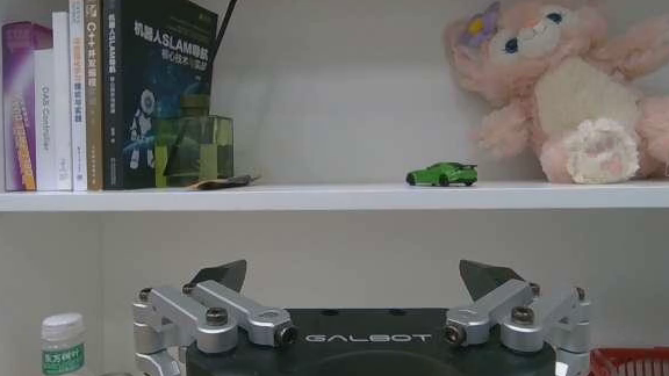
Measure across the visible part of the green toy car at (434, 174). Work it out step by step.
Physical span ≈ 7.6 cm
Edge pixels: (407, 174), (476, 174)
Span in the image = 476 − 407 = 69 px
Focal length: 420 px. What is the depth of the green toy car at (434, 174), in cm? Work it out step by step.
Depth = focal length × physical span ÷ span in the image = 420 × 7.6 ÷ 69 = 46.3 cm
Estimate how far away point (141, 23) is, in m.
0.541
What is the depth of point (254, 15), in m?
0.673
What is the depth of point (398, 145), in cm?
64.0
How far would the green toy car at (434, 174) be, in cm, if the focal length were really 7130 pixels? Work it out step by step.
Depth = focal length × physical span ÷ span in the image = 7130 × 7.6 ÷ 69 = 785.3 cm
